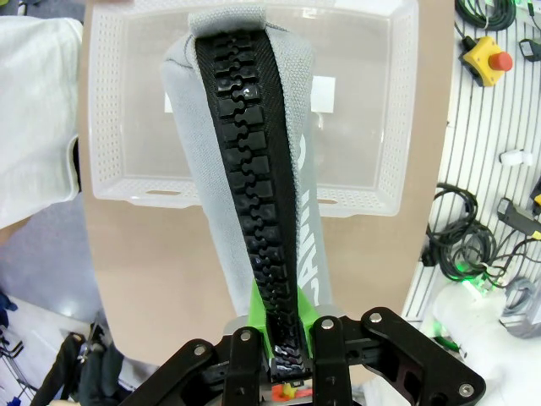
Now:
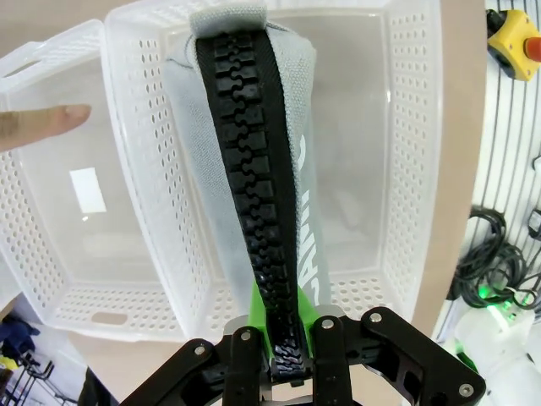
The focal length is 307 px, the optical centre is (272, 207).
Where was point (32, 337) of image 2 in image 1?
[8, 311]
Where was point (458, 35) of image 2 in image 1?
[434, 39]
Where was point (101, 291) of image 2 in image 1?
[155, 182]
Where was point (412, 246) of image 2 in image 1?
[400, 151]
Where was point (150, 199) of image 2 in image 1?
hidden
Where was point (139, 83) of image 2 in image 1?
hidden
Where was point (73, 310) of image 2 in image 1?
[128, 190]
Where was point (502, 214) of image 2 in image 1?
[474, 196]
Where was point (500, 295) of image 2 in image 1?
[473, 269]
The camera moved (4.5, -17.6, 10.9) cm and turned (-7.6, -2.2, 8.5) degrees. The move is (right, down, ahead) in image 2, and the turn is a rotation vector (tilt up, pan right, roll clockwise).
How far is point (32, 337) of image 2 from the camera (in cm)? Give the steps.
Match in image 1: (8, 311)
Lens distortion: too large to triangulate
Depth by eye: about 203.4 cm
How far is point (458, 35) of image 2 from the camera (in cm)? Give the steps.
Match in image 1: (434, 39)
Lens distortion: too large to triangulate
Depth by eye: about 20.7 cm
